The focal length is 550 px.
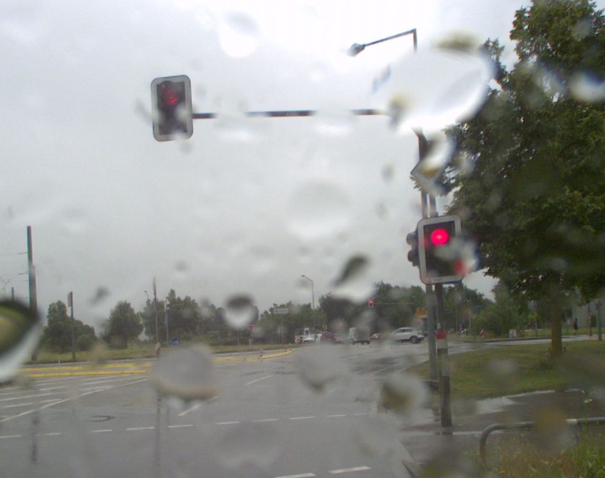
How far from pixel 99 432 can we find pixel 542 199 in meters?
12.8

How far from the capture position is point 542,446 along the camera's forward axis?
5.19 meters

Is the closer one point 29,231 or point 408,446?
point 408,446

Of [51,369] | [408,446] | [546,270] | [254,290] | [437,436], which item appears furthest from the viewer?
[254,290]

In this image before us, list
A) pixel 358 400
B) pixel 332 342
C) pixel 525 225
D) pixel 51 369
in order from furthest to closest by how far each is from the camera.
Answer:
pixel 332 342 > pixel 51 369 > pixel 525 225 > pixel 358 400

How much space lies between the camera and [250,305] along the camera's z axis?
4526 centimetres

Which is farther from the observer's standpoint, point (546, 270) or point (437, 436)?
point (546, 270)

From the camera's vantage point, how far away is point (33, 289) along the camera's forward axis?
33.1 m

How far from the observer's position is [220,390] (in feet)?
45.6

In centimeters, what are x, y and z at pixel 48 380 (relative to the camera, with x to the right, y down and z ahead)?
(-904, 491, 1791)

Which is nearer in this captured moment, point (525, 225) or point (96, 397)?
point (96, 397)

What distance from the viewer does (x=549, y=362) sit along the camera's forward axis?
720 inches

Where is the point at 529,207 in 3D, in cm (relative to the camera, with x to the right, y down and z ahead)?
(587, -67, 1582)

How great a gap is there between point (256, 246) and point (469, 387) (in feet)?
112

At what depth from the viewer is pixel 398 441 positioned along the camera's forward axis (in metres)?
7.44

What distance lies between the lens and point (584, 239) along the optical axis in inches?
646

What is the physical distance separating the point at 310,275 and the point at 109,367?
914 inches

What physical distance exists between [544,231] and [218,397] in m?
9.39

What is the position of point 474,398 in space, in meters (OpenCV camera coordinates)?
(3.48, 3.31, 11.49)

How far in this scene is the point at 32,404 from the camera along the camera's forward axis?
36.8 ft

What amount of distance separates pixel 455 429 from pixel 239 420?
11.6ft

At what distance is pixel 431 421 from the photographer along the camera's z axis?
28.8 feet

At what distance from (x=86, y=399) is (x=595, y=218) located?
13779 mm
